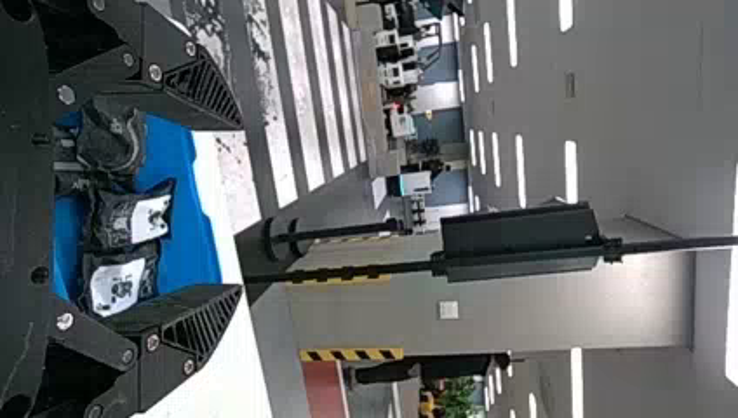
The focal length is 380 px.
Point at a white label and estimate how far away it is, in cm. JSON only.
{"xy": [115, 279], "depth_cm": 42.1}
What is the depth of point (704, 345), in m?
2.322
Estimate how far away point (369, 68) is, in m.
7.801
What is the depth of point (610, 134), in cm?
333.4
